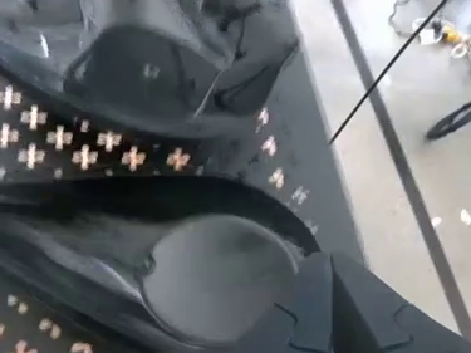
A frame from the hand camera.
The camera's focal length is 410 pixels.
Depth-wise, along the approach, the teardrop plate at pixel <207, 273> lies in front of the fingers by 2 centimetres.
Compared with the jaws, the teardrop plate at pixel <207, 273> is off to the left.
